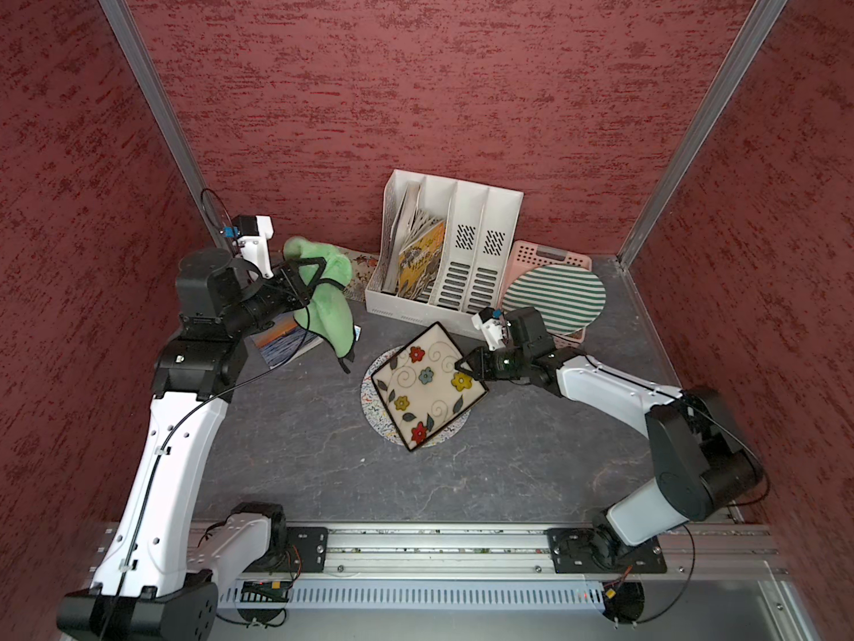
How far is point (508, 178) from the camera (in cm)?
106.4
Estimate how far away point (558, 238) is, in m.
1.23
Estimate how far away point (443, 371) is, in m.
0.90
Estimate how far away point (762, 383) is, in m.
0.79
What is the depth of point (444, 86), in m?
0.88
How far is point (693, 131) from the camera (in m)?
0.94
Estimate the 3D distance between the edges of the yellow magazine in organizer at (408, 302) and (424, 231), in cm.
21.3
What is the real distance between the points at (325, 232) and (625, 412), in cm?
90.9
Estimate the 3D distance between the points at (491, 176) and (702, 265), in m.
0.53
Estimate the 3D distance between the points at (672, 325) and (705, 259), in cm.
19.9
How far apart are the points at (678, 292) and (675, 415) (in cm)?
69.8
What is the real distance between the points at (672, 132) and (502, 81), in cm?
43.6
